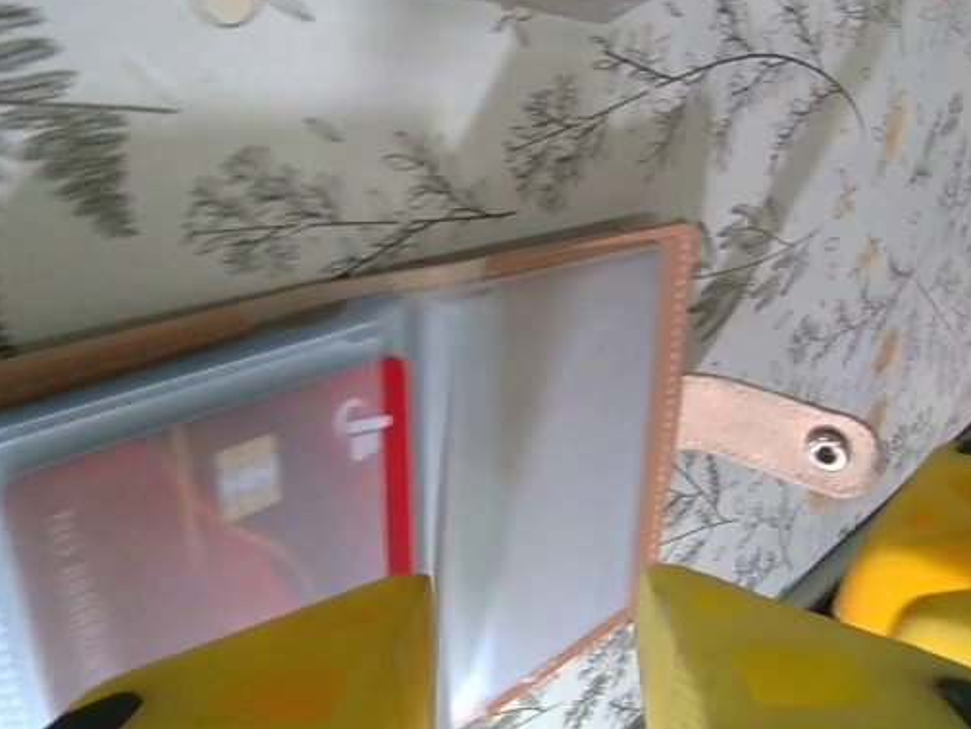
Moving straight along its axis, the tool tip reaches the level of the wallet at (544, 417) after 55 millimetres.
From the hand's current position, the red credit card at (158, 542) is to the left.
